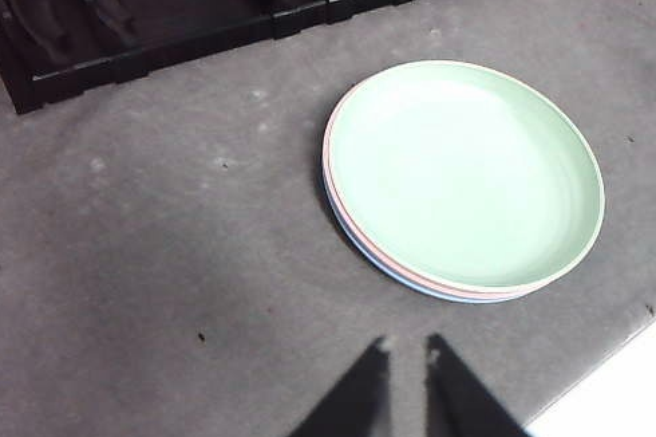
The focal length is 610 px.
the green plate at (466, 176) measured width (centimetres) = 21
